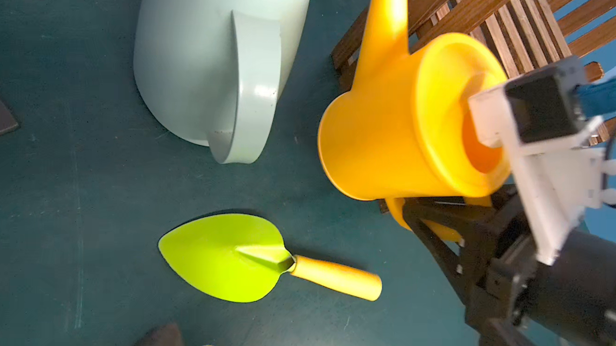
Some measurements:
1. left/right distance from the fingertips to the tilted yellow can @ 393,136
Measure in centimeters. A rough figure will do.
About 4 cm to the right.
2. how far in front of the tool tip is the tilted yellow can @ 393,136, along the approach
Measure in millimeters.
Roughly 104 mm.
